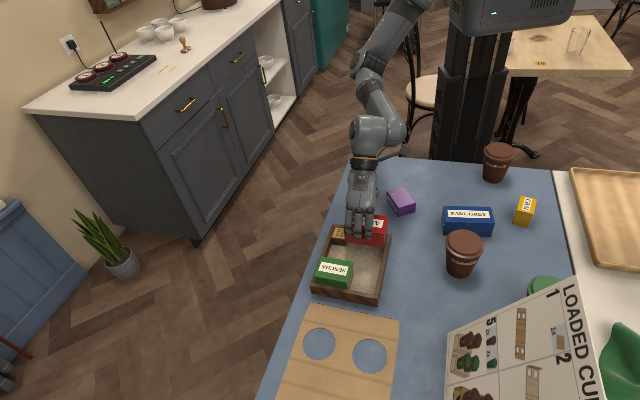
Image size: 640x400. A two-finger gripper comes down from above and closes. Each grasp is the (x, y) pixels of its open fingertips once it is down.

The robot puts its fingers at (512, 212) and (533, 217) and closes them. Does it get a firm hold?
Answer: Yes

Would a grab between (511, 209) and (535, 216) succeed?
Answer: Yes

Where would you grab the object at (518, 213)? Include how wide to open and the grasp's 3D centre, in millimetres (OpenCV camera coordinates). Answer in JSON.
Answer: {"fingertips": [[511, 209], [536, 215]], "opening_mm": 58, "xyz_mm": [534, 33, 941]}

